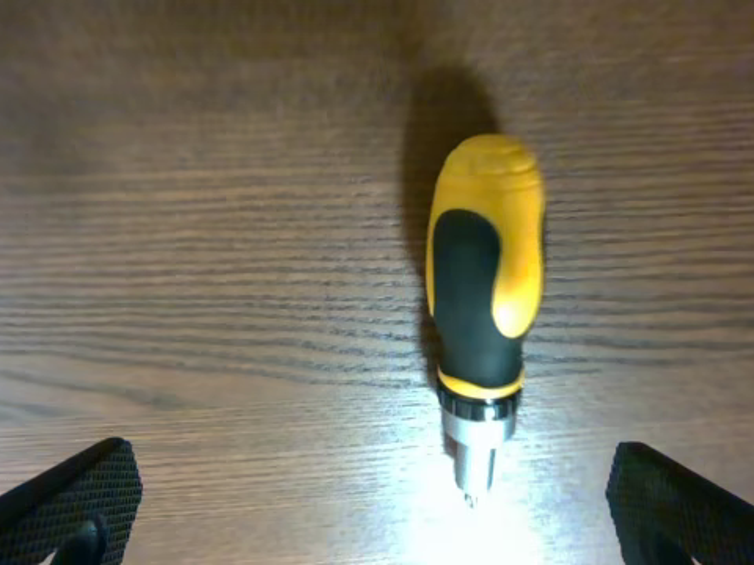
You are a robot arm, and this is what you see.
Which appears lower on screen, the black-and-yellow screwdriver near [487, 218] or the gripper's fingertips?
the gripper's fingertips

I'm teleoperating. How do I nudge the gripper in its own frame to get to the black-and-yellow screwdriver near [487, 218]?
right by 26mm, up by 36mm, forward by 40mm

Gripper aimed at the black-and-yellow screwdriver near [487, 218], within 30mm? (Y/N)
N

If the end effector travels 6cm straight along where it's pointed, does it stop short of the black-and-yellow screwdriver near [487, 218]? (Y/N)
N

